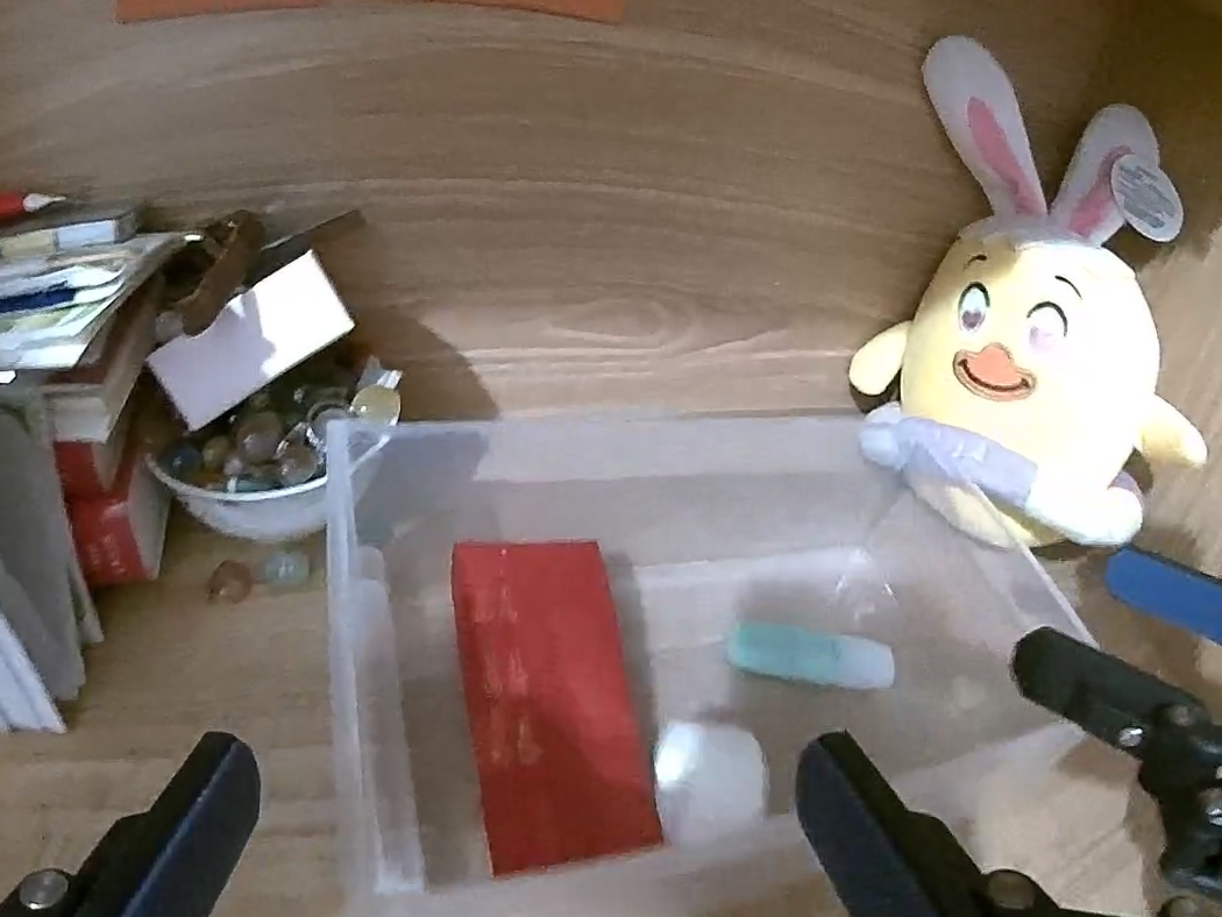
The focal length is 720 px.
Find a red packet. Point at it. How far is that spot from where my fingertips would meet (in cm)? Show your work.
Where the fingertips would meet: at (526, 731), depth ≈ 13.1 cm
Red packet: at (563, 767), depth ≈ 21.7 cm
Ahead = object depth - fingertip depth = 21.7 - 13.1 = 8.6 cm
Right of the fingertips ≈ 1.2 cm
Down from the fingertips ≈ 3.5 cm
Distance = sqrt(ahead^2 + right^2 + down^2) = sqrt(8.6^2 + 1.2^2 + 3.5^2) = 9.4 cm
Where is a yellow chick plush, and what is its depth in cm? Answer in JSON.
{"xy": [1029, 352], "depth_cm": 27.8}
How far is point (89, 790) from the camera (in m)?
0.204
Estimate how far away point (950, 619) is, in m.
0.280
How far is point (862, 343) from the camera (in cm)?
40.0
